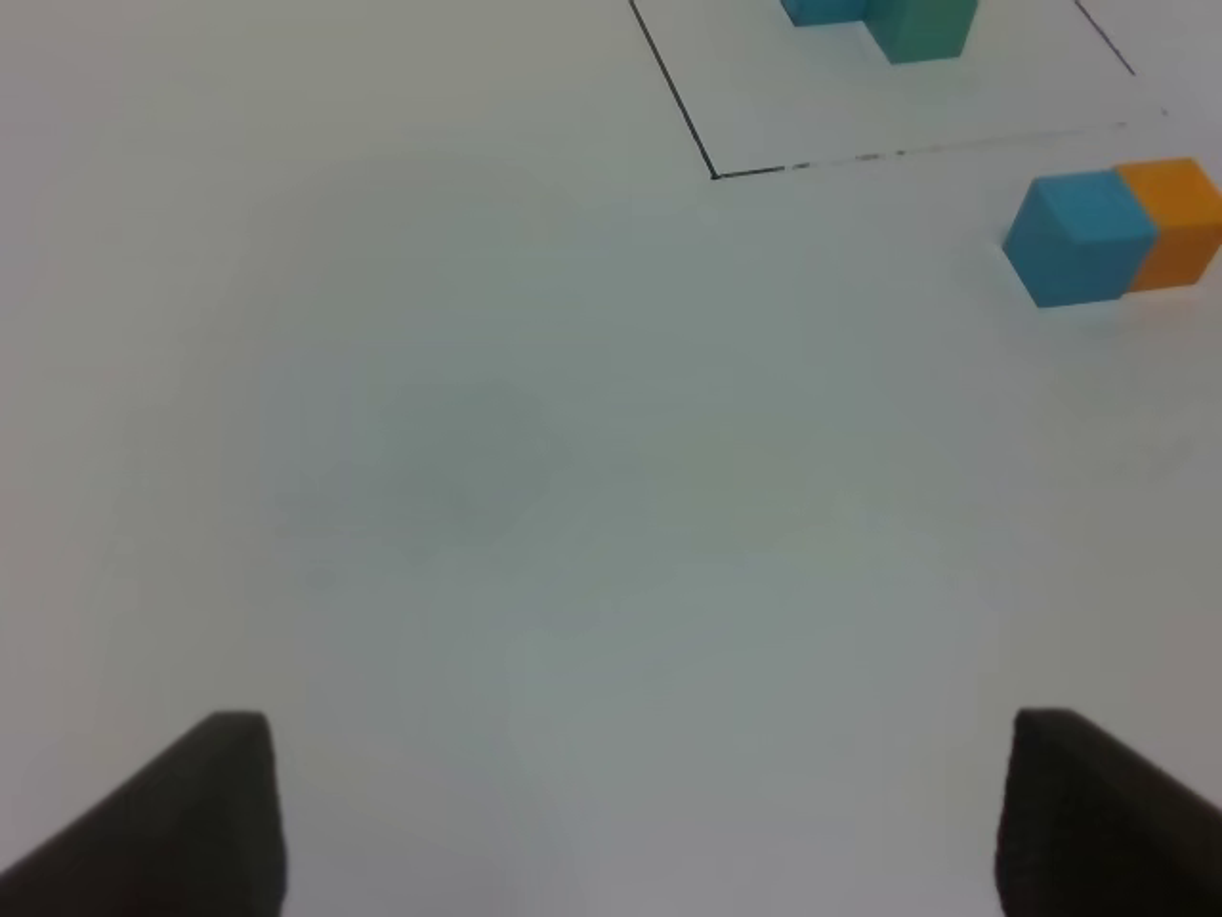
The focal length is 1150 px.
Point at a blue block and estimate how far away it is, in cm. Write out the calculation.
Position in the image: (1079, 239)
Edge pixels: (1004, 247), (1156, 229)
Apparent size = sqrt((1156 - 1004)**2 + (247 - 229)**2) = 153 px
Actual size ~ 6.2 cm
Depth = focal length * actual size / apparent size = 1150 * 6.2 / 153 = 46.6 cm
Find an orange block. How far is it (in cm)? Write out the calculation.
Position in the image: (1173, 190)
Edge pixels: (1167, 162), (1180, 285)
Apparent size = sqrt((1180 - 1167)**2 + (285 - 162)**2) = 124 px
Actual size ~ 5.2 cm
Depth = focal length * actual size / apparent size = 1150 * 5.2 / 124 = 48.2 cm
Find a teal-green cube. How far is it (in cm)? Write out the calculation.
Position in the image: (913, 29)
Edge pixels: (871, 31), (969, 31)
Apparent size = 969 - 871 = 98 px
Actual size ~ 4.8 cm
Depth = focal length * actual size / apparent size = 1150 * 4.8 / 98 = 56.3 cm
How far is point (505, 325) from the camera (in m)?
0.461
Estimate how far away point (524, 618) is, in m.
0.381
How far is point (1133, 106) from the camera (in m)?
0.586
